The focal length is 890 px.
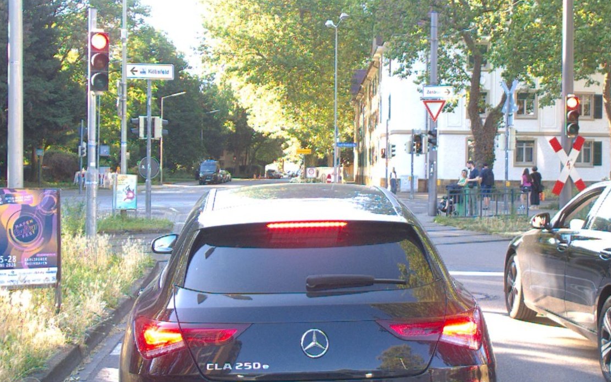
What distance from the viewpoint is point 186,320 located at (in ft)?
12.4

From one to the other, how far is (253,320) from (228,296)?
10.6 inches

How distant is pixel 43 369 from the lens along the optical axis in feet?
20.9

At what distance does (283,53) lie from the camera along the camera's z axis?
62.2 metres

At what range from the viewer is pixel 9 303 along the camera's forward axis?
7977mm

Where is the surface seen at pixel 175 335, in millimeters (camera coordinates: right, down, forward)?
(-533, 565, 3655)

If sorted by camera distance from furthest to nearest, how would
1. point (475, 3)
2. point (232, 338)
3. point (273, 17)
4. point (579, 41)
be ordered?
point (273, 17)
point (475, 3)
point (579, 41)
point (232, 338)

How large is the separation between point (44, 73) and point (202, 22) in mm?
14535

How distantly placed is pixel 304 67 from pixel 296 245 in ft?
189

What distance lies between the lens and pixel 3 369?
581 centimetres

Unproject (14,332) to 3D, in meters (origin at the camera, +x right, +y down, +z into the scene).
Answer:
(-2.35, 1.09, 7.21)

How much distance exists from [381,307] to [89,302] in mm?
5130

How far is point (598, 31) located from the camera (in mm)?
33286

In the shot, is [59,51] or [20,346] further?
[59,51]

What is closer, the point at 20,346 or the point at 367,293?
the point at 367,293

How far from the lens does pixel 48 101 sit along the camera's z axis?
57.6 meters

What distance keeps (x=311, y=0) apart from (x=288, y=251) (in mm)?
58579

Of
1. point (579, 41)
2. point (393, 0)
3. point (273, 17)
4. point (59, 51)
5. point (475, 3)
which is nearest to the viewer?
point (579, 41)

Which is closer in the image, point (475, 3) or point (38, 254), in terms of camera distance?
point (38, 254)

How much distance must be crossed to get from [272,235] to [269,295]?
1.28ft

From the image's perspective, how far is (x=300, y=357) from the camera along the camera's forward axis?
11.5ft

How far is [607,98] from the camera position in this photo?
159 feet

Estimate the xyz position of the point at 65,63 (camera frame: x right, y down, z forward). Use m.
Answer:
(-16.59, -8.44, 61.41)
